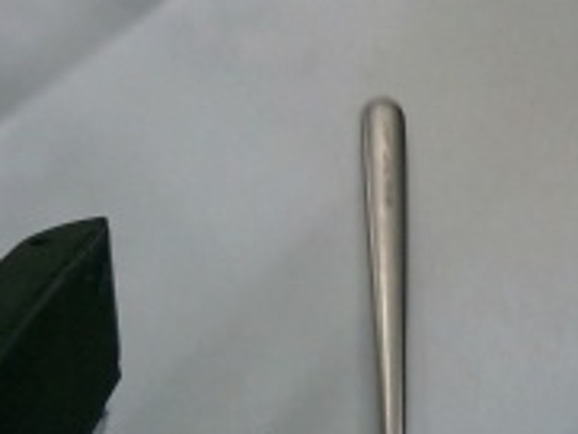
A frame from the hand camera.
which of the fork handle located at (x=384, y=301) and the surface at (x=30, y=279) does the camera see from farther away Looks like the fork handle located at (x=384, y=301).
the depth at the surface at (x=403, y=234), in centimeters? 19.7 centimeters, roughly.
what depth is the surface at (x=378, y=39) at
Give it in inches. Estimated at 9.0 inches.
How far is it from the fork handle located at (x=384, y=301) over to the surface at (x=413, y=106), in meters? Around 0.066 meters, point to point.
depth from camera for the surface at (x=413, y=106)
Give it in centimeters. The camera is 21.7 centimeters from the surface at (x=413, y=106).
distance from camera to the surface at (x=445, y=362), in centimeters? Approximately 18.2 centimeters.
